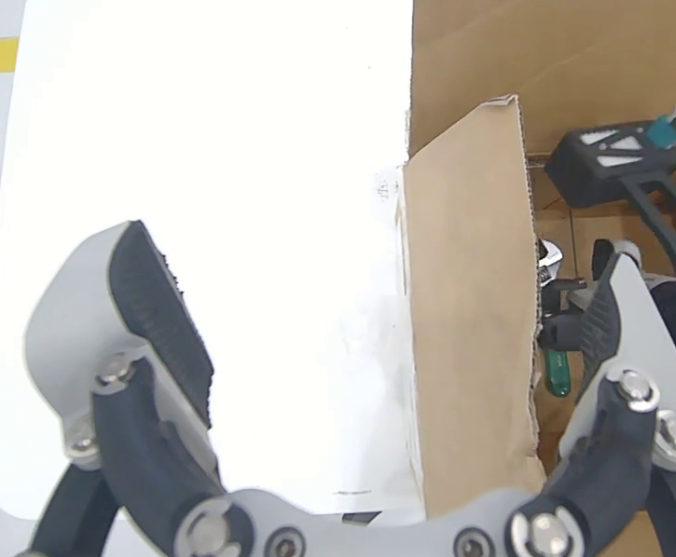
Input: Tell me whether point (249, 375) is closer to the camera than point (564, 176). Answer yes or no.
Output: no
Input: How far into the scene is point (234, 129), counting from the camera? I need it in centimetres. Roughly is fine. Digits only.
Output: 48
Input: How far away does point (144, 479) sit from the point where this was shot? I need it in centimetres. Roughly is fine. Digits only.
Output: 8
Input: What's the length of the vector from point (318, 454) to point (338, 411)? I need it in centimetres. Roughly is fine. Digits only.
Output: 4
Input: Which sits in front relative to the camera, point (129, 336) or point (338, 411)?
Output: point (129, 336)
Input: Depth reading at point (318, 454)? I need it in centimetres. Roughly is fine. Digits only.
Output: 45
